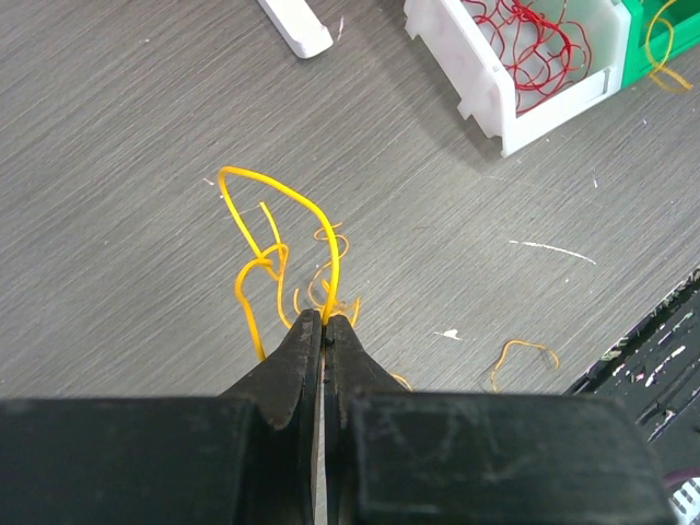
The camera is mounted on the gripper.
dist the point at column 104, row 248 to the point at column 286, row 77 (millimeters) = 219
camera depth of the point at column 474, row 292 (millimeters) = 412
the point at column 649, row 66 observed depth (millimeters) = 415
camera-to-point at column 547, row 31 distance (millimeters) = 434
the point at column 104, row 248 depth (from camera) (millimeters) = 391
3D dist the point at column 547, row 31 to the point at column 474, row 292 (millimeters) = 247
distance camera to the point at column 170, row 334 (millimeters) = 386
